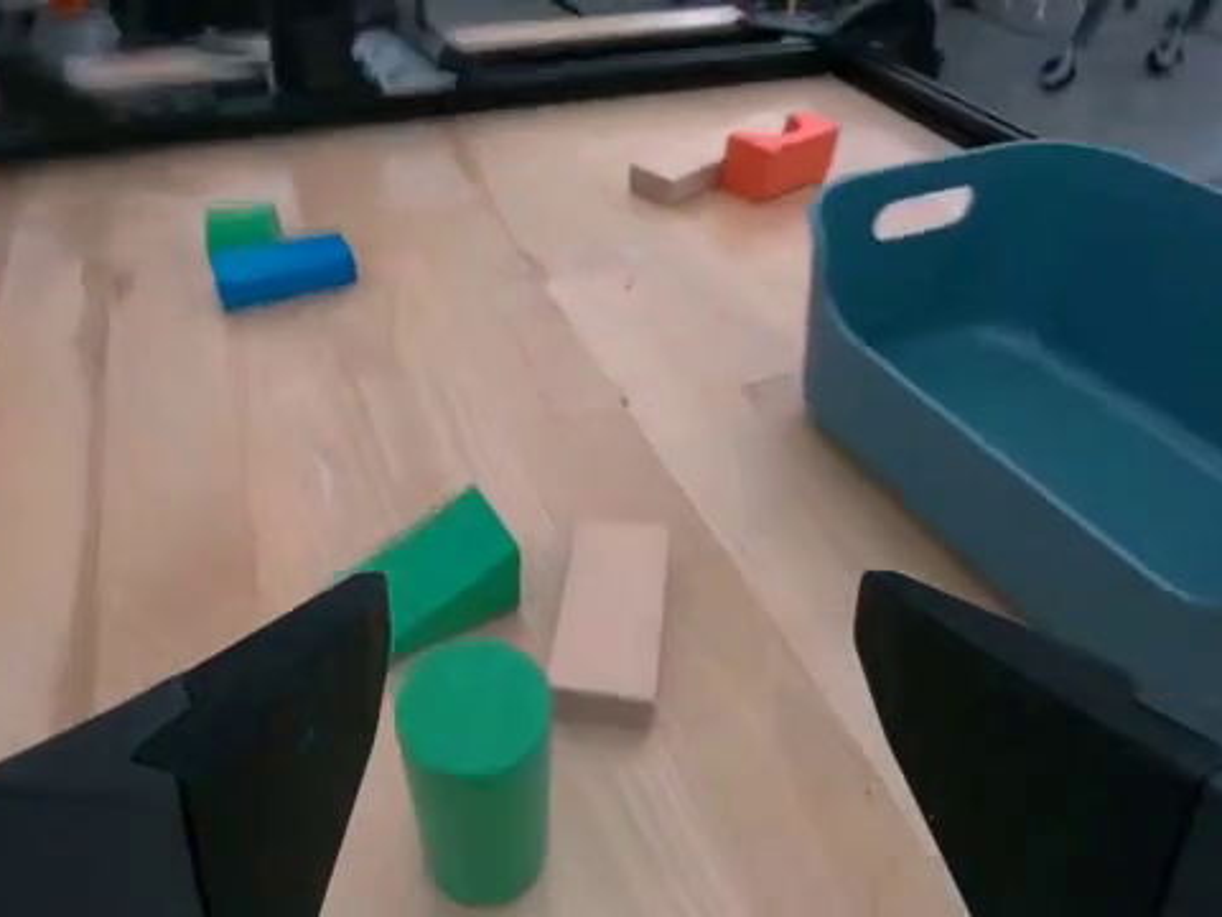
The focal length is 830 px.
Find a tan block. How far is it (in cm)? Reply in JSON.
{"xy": [609, 615], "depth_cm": 22.4}
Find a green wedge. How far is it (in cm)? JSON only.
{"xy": [431, 571], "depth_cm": 23.0}
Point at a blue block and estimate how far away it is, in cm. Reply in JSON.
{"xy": [273, 261], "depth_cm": 35.4}
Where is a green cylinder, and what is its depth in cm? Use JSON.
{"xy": [474, 734], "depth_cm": 14.8}
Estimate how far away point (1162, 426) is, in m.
0.296
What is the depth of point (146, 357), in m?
0.329
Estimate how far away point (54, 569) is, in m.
0.249
